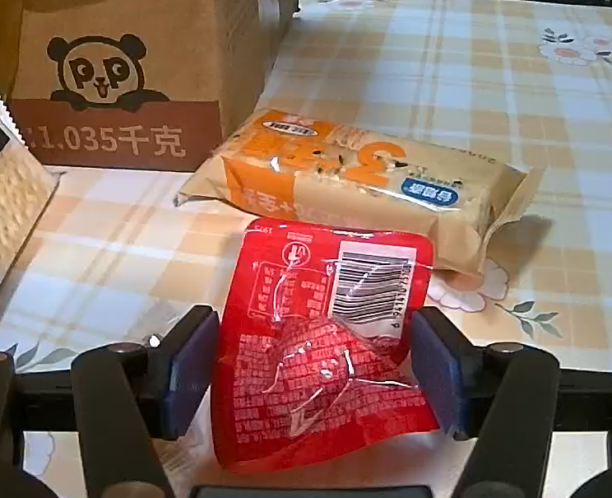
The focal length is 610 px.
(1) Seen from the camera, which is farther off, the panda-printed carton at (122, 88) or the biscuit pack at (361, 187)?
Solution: panda-printed carton
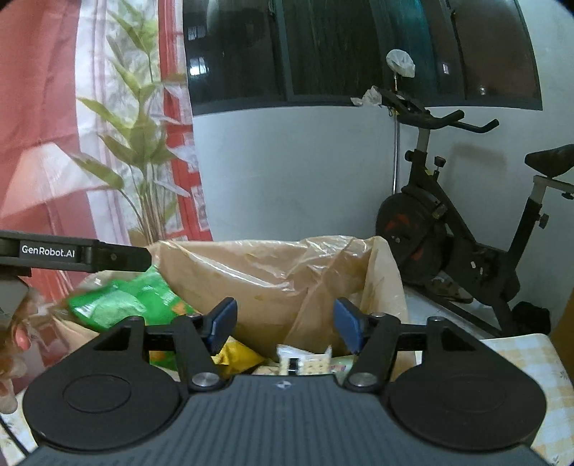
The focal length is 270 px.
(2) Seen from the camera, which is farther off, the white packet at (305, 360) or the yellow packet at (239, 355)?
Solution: yellow packet
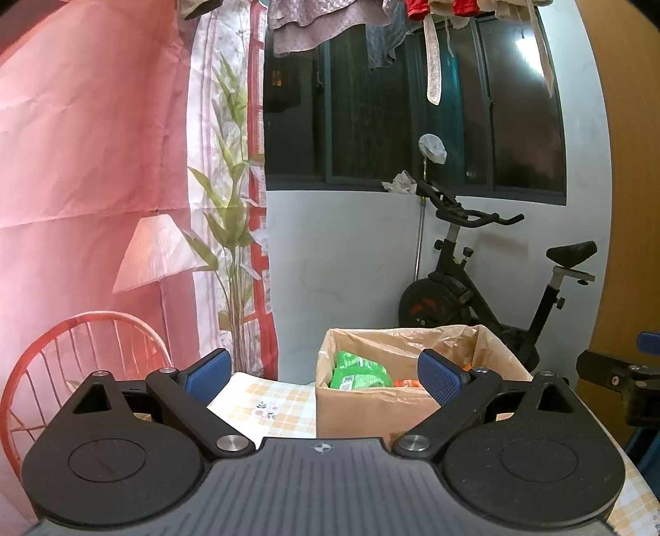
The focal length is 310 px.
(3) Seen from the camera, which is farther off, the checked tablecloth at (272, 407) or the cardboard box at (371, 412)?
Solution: checked tablecloth
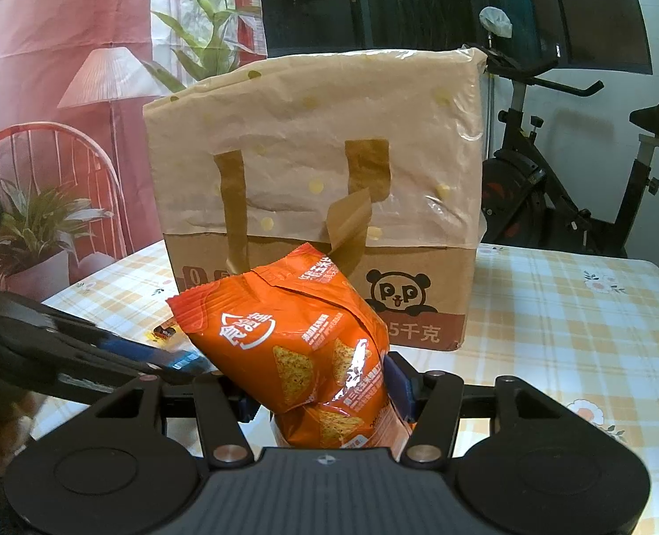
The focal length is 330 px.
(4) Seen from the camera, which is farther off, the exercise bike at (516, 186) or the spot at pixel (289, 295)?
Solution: exercise bike at (516, 186)
